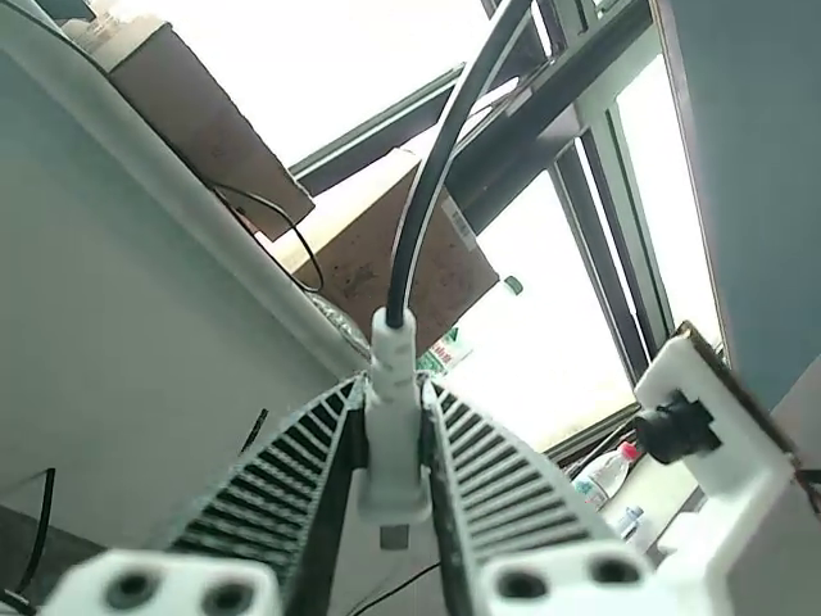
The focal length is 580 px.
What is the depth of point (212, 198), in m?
0.394
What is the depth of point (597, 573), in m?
0.075
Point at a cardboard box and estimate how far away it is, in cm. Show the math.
Pixel: (158, 73)
Opposite edges: (165, 137), (219, 88)
Size in pixels = √((219 − 165)² + (137 − 88)²) = 73 px
Actual size ≈ 4.8 cm
Distance = focal length × actual size ÷ size in pixels = 580 × 4.8 ÷ 73 = 38.1 cm
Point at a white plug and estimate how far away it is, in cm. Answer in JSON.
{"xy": [394, 493], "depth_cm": 12.5}
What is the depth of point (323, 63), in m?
0.706
